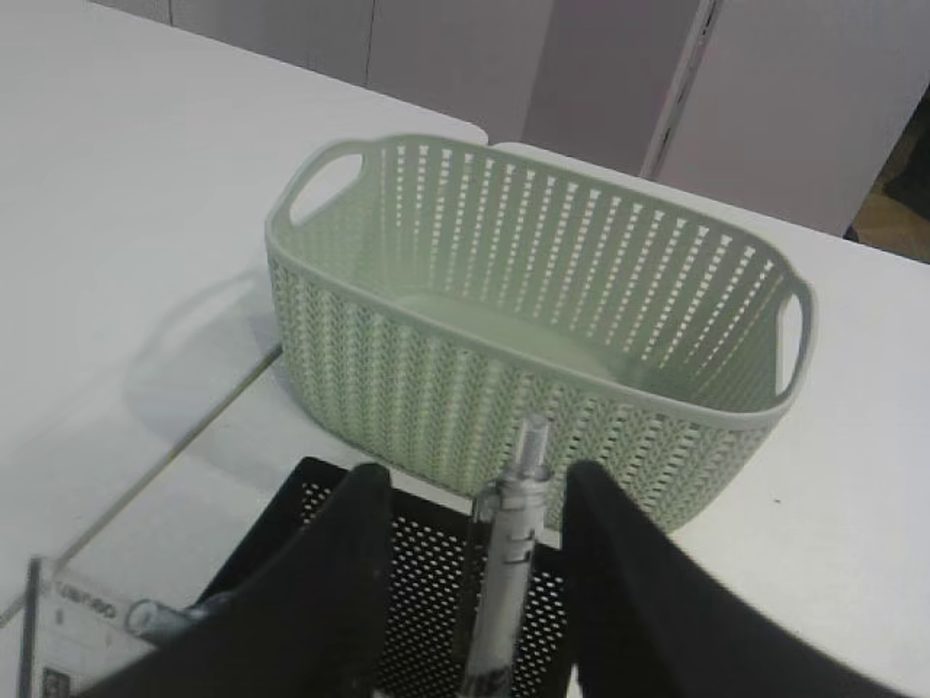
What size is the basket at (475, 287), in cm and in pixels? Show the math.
True size ≈ 18.6 cm
Opposite edges: (270, 252), (778, 419)
Size in pixels = √((778 - 270)² + (419 - 252)²) = 535 px
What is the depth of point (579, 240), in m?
0.379
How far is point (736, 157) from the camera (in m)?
1.373
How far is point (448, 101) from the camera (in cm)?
166.9
